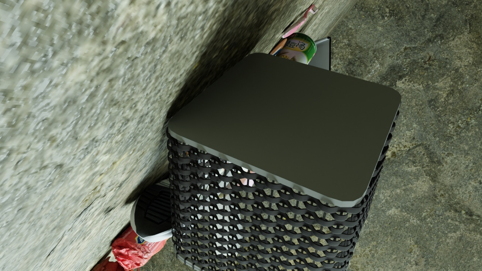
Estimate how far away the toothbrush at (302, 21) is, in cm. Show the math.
Edges: (283, 38), (315, 6)
Physical size across the line of sight ≈ 8.8 cm
Apparent size = √((315 - 283)² + (38 - 6)²) = 45 px
Focal length ≈ 350 px
Depth = focal length · physical size / apparent size = 350 · 8.8 / 45 = 68.4 cm
